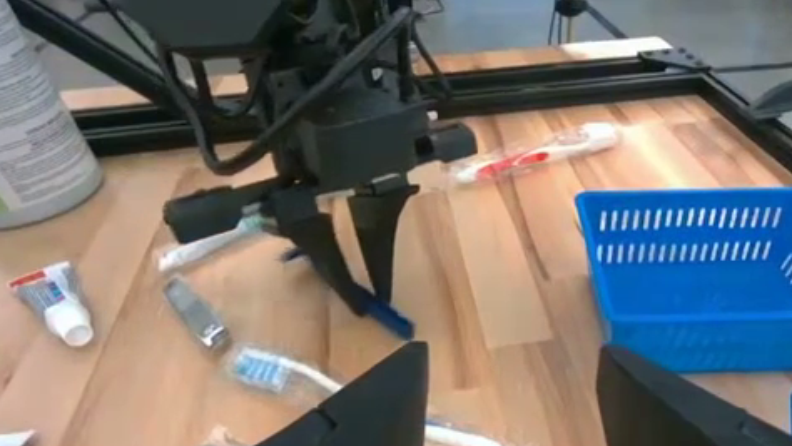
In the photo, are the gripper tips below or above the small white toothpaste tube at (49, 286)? Below
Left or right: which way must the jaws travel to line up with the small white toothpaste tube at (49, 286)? Left
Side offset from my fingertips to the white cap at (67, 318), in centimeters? Left by 25.5 centimeters
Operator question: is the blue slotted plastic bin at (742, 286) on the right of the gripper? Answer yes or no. Yes
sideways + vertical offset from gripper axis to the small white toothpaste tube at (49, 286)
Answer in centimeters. Left by 28.6 centimeters, down by 7.6 centimeters
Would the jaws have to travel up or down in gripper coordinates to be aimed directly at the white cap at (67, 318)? Down
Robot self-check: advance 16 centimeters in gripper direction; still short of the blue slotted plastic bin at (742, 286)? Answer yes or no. Yes
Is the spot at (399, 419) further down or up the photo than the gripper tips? Down
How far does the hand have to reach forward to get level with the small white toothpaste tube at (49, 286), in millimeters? 227 millimeters
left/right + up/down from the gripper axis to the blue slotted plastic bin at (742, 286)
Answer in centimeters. Right by 16.3 centimeters, down by 7.7 centimeters
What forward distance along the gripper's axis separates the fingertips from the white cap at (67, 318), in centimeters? 19.6 centimeters
